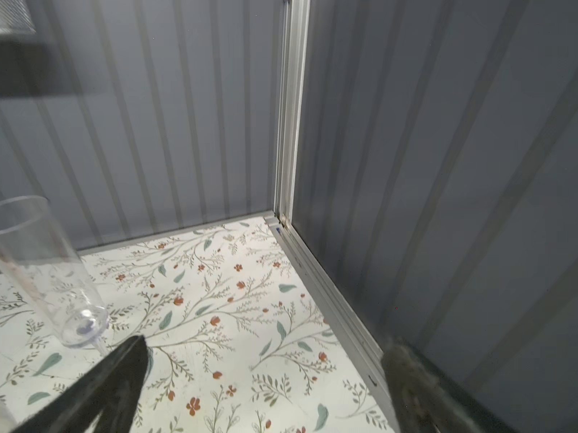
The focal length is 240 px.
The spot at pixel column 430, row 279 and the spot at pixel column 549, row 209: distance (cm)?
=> Estimated: 12.9 cm.
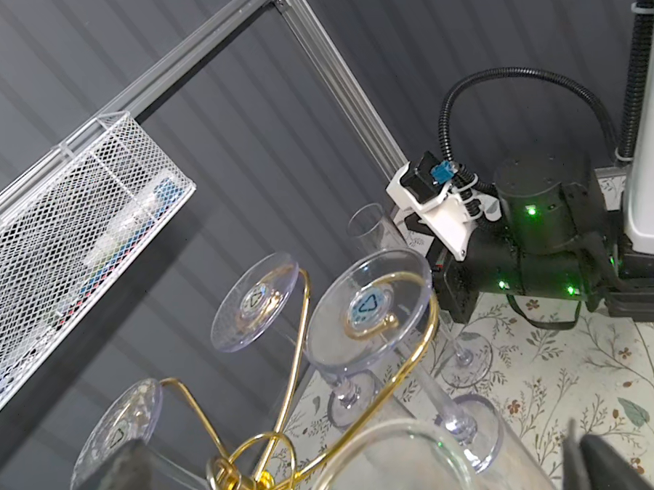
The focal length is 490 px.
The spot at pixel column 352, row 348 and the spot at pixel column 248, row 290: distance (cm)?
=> Estimated: 12.1 cm.
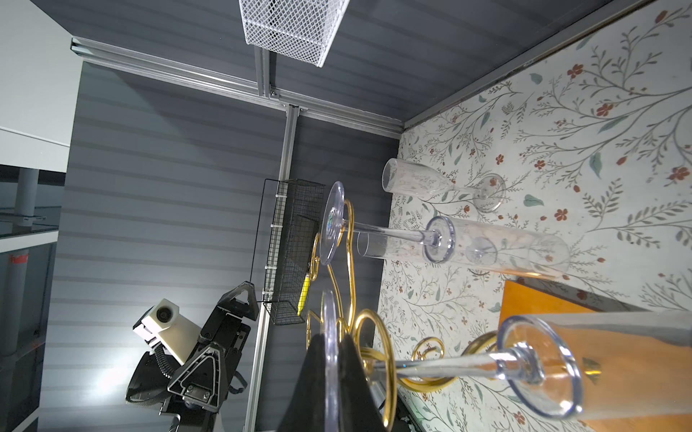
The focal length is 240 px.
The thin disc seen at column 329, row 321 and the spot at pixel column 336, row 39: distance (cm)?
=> Estimated: 53.7 cm.
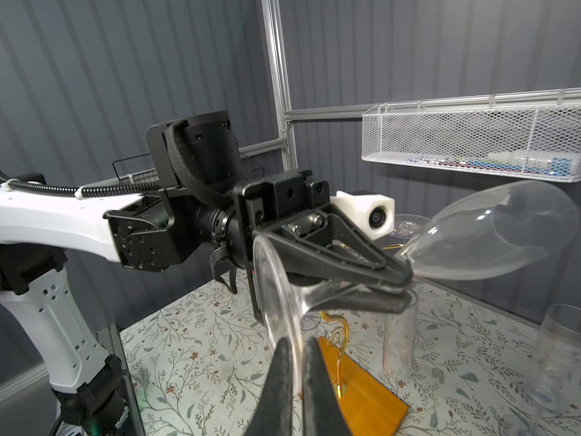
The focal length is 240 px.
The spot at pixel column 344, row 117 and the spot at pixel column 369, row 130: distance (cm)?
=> Estimated: 18.6 cm.
